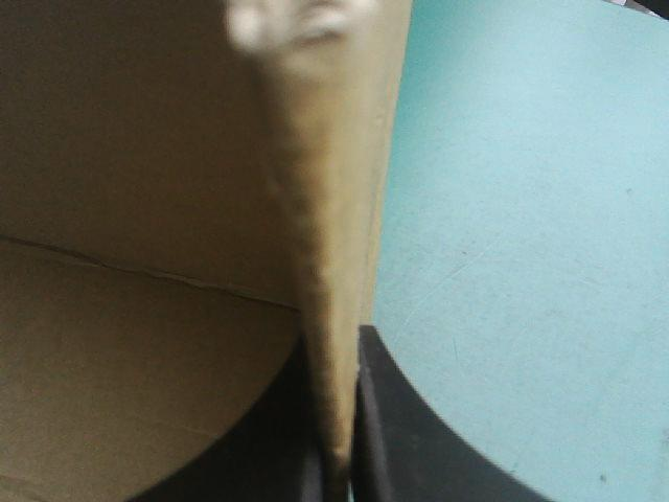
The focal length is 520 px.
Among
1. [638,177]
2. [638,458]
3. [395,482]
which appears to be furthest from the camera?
[638,177]

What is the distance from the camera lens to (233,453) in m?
0.070

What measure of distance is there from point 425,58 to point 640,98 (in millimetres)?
153

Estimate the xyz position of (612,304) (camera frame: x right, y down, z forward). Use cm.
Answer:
(14.3, 4.0, 26.7)

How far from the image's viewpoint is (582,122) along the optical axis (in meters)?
0.351

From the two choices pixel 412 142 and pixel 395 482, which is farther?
pixel 412 142

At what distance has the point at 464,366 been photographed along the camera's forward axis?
243 millimetres

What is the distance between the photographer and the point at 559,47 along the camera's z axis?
0.401 metres

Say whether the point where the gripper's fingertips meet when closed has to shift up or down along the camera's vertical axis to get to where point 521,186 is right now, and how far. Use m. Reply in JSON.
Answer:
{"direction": "up", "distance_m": 0.056}

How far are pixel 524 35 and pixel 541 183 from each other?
0.516 feet

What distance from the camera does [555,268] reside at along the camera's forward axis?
279 millimetres

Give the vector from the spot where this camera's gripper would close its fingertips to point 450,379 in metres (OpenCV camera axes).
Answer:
(0.052, 0.038, 0.116)

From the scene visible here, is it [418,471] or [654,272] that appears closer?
[418,471]

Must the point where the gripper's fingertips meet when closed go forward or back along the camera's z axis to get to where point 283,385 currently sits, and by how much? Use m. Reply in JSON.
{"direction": "back", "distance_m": 0.032}

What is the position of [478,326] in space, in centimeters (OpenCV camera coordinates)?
(7.1, 4.9, 25.5)

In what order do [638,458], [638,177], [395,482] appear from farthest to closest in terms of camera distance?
[638,177] → [638,458] → [395,482]

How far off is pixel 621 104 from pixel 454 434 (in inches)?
14.20

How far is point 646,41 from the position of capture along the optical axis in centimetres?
41.4

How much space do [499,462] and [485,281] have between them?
3.48 inches

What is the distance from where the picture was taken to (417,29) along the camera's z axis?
406mm

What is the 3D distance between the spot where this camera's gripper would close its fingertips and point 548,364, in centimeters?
16.2

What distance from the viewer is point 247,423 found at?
0.079m

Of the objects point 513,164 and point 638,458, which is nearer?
point 638,458

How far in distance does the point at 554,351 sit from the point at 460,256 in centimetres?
6.5

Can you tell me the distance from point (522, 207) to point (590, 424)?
123 millimetres

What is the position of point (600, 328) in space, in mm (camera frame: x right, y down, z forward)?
(133, 51, 259)

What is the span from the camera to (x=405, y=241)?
284mm
